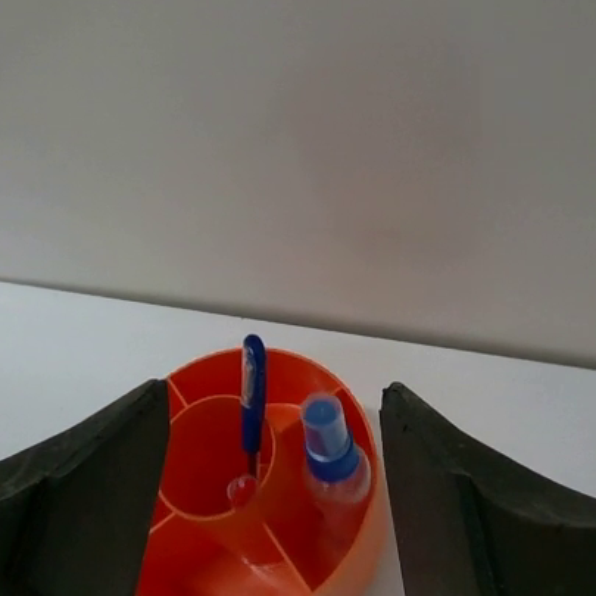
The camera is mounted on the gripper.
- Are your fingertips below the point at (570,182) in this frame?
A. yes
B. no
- A
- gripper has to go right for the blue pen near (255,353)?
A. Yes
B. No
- B
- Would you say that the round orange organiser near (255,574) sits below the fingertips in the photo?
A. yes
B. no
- A
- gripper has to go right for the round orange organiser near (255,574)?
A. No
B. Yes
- A
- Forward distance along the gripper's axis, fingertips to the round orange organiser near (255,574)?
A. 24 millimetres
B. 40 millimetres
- A
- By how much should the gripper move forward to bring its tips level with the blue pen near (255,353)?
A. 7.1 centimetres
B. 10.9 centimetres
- A
